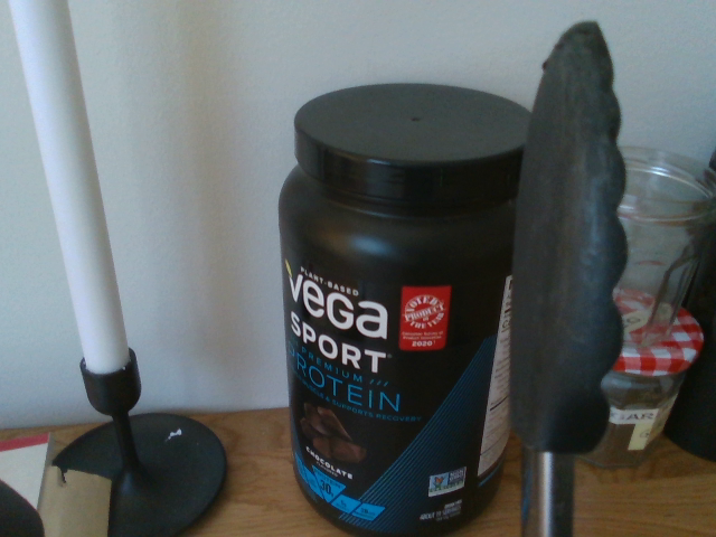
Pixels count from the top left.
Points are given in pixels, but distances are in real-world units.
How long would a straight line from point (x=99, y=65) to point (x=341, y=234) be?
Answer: about 165 mm
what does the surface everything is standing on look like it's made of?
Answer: wood
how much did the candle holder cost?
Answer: i can't tell its price from a photo.
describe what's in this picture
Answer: a black tub with a printed label stands on a wooden surface against a pale wall, with a white candle in a black holder to its left and some glass jars to its right.
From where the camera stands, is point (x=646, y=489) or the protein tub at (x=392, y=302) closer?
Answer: the protein tub at (x=392, y=302)
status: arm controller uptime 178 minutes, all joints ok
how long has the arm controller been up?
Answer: 178 minutes
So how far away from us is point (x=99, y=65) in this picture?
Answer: about 348 mm
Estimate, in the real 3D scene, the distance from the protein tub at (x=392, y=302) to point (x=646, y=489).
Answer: about 249 mm
